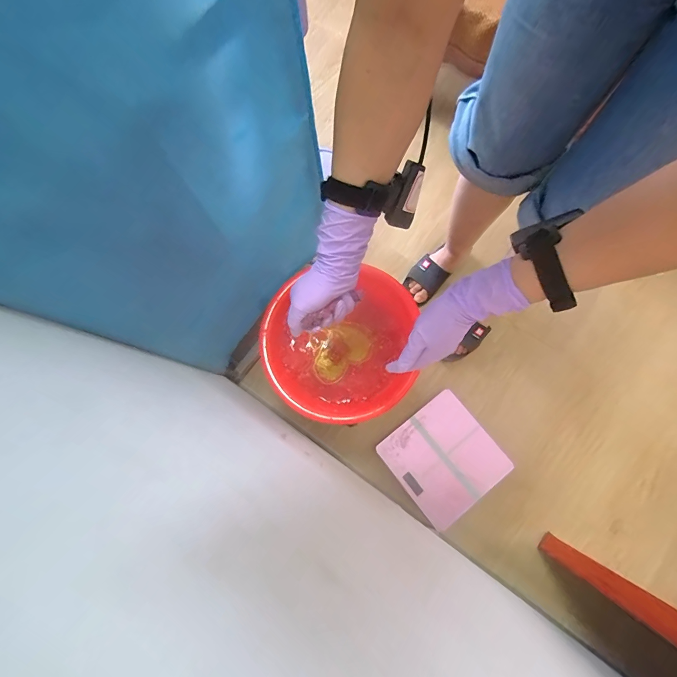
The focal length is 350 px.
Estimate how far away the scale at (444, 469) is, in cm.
88.4
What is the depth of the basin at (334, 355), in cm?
69.6
